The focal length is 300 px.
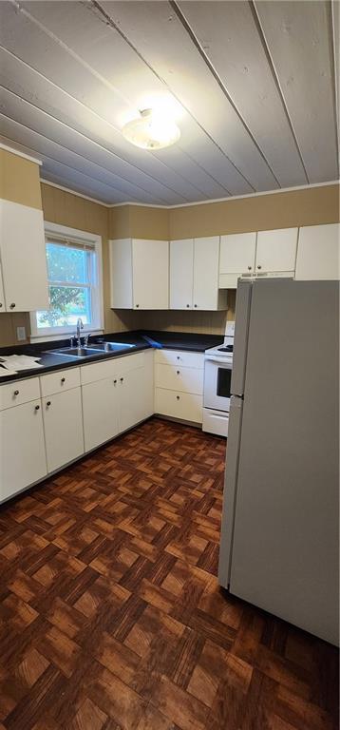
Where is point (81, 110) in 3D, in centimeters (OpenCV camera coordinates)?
(-47, -135, 161)

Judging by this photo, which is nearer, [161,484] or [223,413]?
[161,484]

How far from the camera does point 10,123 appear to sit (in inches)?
68.3

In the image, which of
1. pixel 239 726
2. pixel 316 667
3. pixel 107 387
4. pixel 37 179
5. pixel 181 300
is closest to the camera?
pixel 239 726

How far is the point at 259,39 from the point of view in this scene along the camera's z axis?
3.84 feet

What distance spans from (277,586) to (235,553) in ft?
0.67

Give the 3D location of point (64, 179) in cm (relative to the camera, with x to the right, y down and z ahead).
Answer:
(-90, -158, 258)

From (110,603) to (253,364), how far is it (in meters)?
1.28

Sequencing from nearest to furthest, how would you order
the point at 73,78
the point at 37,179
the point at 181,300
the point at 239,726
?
the point at 239,726 < the point at 73,78 < the point at 37,179 < the point at 181,300

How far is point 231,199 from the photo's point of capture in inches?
119

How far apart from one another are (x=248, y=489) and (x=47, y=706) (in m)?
1.02

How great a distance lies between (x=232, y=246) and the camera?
301 centimetres

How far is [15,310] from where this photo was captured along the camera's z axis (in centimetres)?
212

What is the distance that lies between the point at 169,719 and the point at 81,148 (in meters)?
2.87

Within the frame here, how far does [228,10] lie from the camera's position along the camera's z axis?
1053 mm

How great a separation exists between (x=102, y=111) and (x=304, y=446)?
1.93 metres

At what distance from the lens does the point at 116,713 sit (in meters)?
1.02

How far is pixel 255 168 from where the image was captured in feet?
7.64

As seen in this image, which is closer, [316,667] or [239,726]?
[239,726]

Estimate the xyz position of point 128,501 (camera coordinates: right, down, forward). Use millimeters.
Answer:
(-288, 950, 2111)

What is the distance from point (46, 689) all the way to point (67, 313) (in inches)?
104

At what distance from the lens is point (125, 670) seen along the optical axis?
1146 millimetres

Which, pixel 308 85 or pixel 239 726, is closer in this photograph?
pixel 239 726
